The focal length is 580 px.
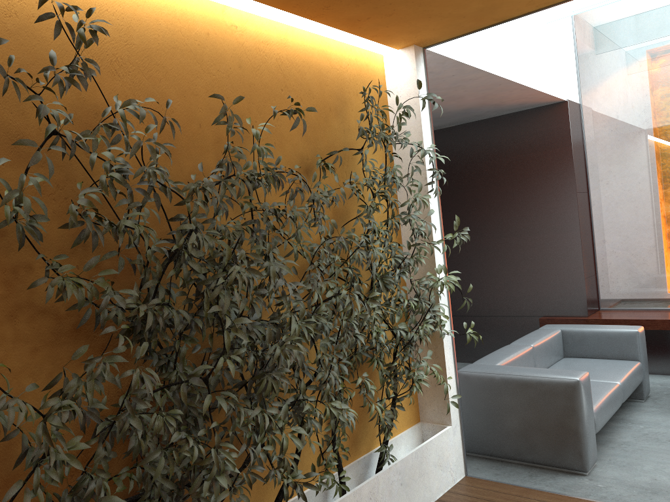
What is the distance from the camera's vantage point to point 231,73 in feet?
9.73

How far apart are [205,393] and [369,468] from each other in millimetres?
1541

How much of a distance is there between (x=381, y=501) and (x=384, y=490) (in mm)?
60

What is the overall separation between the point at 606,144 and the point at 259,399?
18.8ft

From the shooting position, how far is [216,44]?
2.90m

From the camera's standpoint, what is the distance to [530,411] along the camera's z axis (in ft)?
13.3

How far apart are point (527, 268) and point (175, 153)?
5141 mm

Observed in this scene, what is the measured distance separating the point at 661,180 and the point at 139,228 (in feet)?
19.5

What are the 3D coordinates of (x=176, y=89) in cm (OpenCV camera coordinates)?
(-74, -75, 269)

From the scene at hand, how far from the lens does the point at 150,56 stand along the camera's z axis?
2595 millimetres

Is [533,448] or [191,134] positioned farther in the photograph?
[533,448]

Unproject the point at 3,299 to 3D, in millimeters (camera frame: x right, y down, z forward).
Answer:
(-1178, 171, 2062)

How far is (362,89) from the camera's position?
384 centimetres

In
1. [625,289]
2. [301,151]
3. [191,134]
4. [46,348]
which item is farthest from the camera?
[625,289]

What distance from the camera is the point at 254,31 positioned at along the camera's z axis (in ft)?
10.2

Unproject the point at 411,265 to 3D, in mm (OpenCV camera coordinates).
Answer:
(474, 87, 3575)

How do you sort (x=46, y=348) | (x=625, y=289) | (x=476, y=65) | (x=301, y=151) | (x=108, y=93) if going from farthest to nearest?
(x=625, y=289) → (x=476, y=65) → (x=301, y=151) → (x=108, y=93) → (x=46, y=348)

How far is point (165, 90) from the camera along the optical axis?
8.69 feet

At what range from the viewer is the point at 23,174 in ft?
6.44

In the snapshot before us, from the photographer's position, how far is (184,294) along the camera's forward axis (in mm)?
2374

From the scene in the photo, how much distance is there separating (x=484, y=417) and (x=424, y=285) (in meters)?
1.25

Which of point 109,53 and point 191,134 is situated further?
point 191,134

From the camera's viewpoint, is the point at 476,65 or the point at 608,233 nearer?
the point at 476,65
